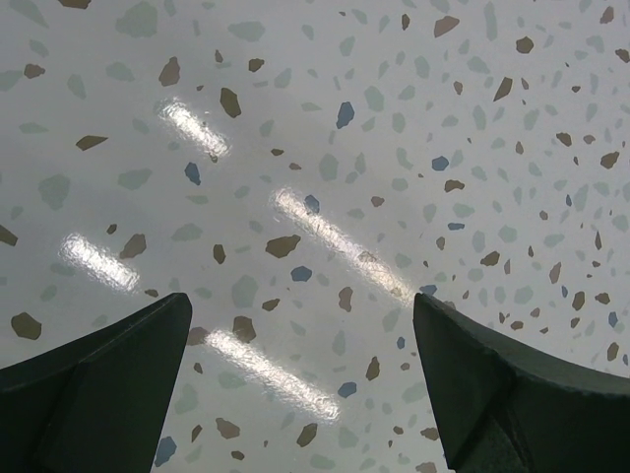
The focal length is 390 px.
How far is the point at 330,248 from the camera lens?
0.958 ft

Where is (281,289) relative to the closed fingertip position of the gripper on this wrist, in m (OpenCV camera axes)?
(-0.022, 0.012, 0.135)

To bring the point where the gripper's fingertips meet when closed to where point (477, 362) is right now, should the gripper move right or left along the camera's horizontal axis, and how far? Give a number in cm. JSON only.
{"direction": "right", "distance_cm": 4.5}

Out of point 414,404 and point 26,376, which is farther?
point 414,404

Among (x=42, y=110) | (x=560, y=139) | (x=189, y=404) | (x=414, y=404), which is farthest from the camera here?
(x=560, y=139)

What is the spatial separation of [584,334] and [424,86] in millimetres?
281

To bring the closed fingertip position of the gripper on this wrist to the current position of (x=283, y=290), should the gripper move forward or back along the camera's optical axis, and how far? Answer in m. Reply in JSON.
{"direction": "forward", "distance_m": 0.136}

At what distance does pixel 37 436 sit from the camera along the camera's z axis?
68 mm

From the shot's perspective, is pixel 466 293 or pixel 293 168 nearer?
pixel 293 168

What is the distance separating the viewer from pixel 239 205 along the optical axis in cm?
27.2

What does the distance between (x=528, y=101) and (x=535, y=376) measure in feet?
1.097

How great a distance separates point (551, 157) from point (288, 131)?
9.55 inches

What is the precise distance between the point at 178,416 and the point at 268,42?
27.2 centimetres

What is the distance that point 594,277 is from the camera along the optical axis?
367mm

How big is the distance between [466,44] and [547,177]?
13.9 cm

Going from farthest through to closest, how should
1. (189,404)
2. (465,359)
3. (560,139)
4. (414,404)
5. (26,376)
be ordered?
(560,139)
(414,404)
(189,404)
(465,359)
(26,376)

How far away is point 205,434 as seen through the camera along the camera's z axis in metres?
0.273

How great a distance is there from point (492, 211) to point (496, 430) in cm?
28.1

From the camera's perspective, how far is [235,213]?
0.272 metres

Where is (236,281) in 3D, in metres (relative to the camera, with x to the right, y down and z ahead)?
(-0.060, 0.030, 0.274)

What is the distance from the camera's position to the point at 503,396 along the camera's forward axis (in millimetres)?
78

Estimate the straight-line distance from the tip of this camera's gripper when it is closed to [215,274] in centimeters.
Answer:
13.9

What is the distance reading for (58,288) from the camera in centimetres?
24.3

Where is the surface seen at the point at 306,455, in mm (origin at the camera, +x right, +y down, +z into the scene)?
(-11, 167, 295)

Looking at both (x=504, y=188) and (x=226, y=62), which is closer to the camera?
(x=226, y=62)

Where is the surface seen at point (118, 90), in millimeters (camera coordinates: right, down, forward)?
(-132, -97, 248)

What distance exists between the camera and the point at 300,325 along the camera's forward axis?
28.9 centimetres
